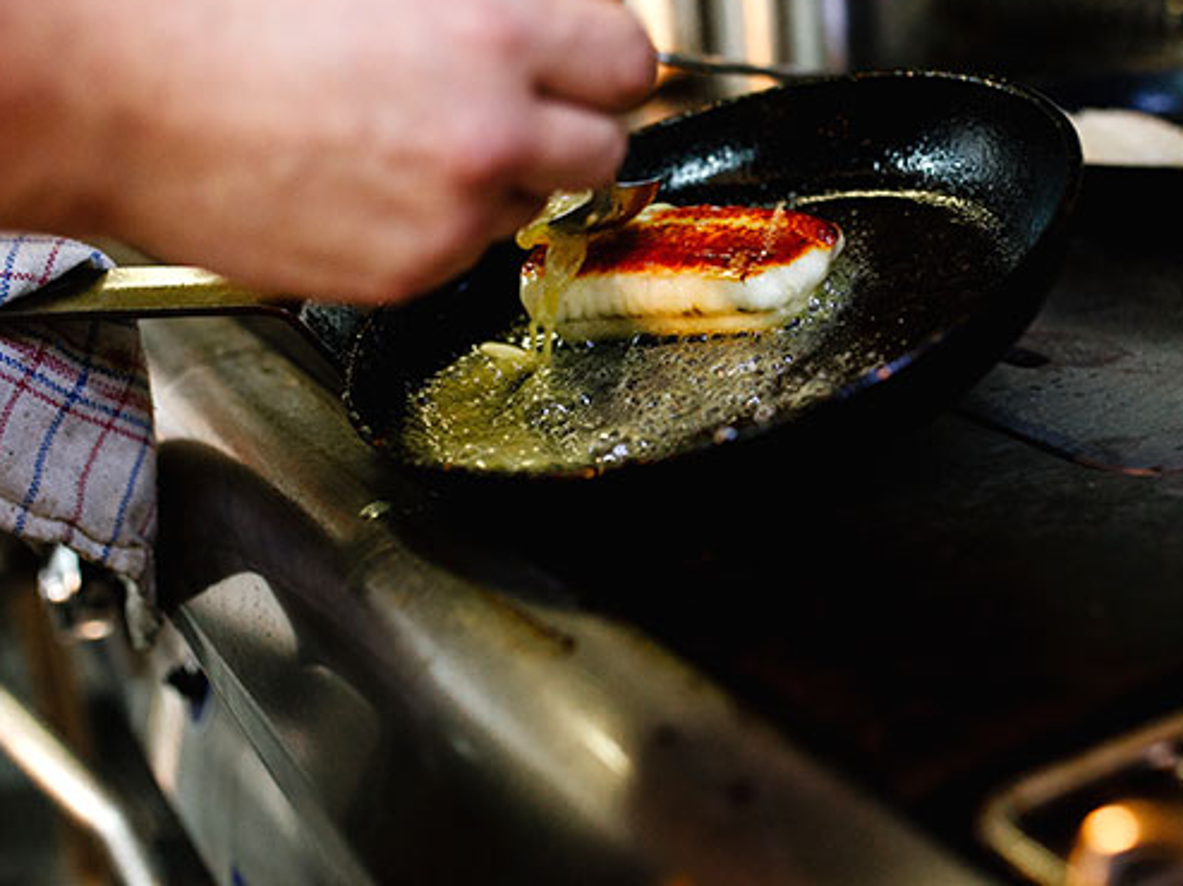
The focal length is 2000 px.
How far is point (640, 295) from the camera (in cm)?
61.8
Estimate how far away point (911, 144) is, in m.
0.701
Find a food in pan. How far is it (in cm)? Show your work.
Pixel: (681, 274)
Endpoints: (520, 295), (839, 250)
Size in pixels = √((839 - 520)² + (295 - 250)²) = 322 px
Physical size ≈ 10.0 cm
Depth = focal length · physical size / size in pixels = 2000 · 10.0 / 322 = 62.1 cm
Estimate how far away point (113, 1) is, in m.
0.438
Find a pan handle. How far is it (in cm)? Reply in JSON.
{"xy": [140, 295], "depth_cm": 60.6}
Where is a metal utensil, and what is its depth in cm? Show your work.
Pixel: (736, 68)
Endpoints: (657, 58), (829, 75)
Size in pixels = √((829 - 657)² + (75 - 58)²) = 173 px
Physical size ≈ 6.3 cm
Depth = focal length · physical size / size in pixels = 2000 · 6.3 / 173 = 72.8 cm
